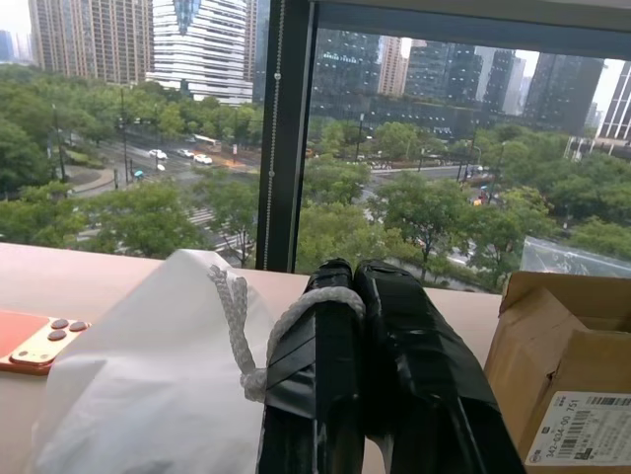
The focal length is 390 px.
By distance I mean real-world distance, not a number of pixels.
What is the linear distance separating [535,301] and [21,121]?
3.754ft

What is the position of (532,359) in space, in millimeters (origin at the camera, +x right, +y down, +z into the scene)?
(181, 98, 299)

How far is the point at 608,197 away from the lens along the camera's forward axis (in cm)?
90.8

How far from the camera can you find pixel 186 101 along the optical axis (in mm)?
900

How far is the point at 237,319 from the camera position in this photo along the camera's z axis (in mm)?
96

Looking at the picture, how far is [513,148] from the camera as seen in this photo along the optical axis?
88.9 centimetres

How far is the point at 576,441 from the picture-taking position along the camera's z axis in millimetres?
301

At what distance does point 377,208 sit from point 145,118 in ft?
1.971

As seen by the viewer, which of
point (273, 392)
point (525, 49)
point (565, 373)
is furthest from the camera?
point (525, 49)

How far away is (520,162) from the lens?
2.945 feet

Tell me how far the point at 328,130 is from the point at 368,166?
0.409 feet

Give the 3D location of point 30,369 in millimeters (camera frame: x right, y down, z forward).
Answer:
(-262, 127, 362)

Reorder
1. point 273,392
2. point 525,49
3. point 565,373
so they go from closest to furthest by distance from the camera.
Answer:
point 273,392 < point 565,373 < point 525,49

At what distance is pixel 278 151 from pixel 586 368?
2.327ft

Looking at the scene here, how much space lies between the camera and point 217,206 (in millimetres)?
959

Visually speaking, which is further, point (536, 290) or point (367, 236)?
point (367, 236)

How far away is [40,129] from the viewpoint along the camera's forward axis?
3.096ft

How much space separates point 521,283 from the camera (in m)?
0.354

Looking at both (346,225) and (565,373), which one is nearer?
(565,373)

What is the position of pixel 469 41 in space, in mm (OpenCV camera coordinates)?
(354, -418, 812)

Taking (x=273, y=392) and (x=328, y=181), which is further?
(x=328, y=181)

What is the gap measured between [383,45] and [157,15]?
51.4 cm
